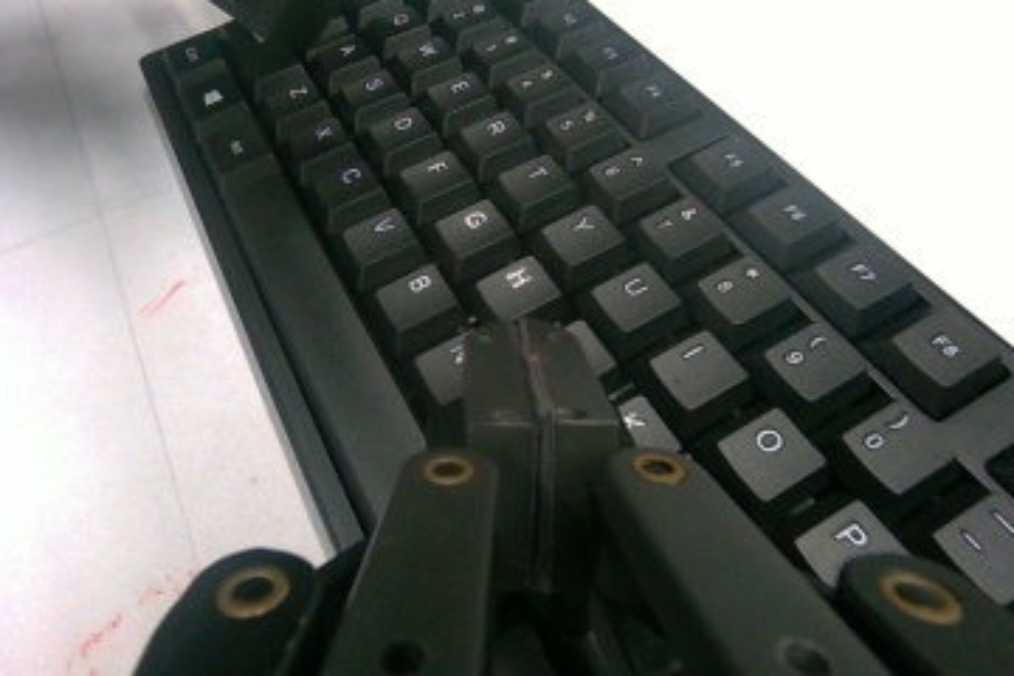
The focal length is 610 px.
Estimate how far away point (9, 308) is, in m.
0.157
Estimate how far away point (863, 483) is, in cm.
10.1
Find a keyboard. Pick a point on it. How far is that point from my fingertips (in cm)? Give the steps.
Where the fingertips would meet: pixel (508, 384), depth ≈ 11.2 cm
Keyboard: pixel (595, 181), depth ≈ 14.0 cm
Forward = object depth − fingertip depth = 14.0 − 11.2 = 2.8 cm
Right of the fingertips ≈ 2.2 cm
Down from the fingertips ≈ -4.4 cm
Distance = √(forward² + right² + down²) = √(2.8² + 2.2² + (-4.4)²) = 5.7 cm
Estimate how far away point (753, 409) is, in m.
0.111
